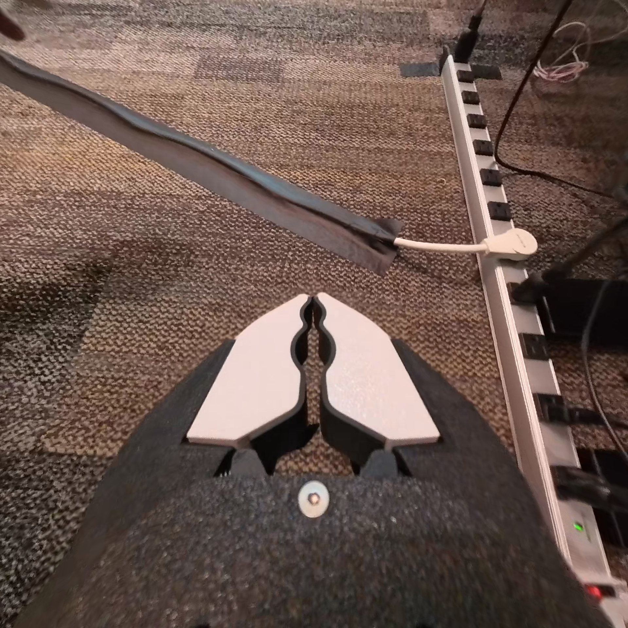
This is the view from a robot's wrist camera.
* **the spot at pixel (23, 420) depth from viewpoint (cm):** 28.7
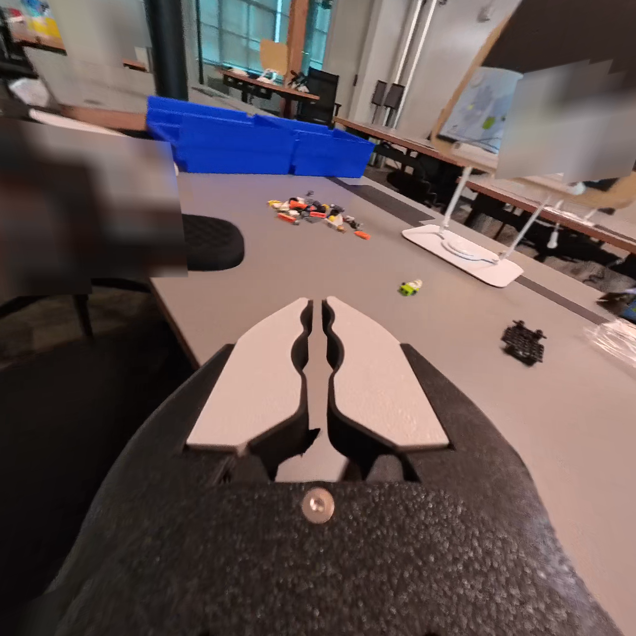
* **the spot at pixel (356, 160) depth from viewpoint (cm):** 82.5
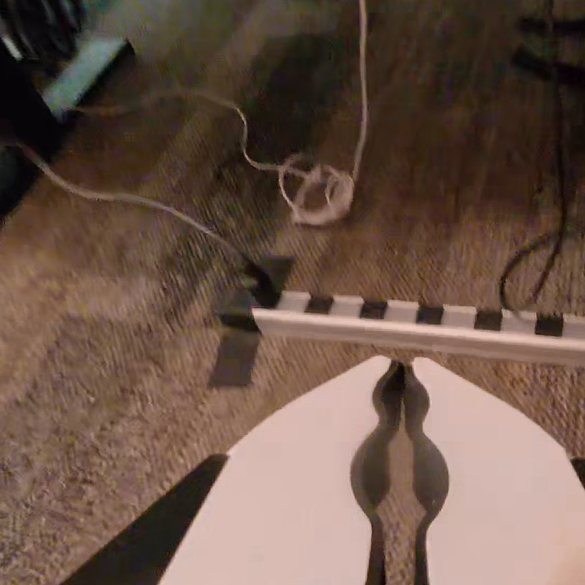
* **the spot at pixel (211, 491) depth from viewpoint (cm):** 8.6
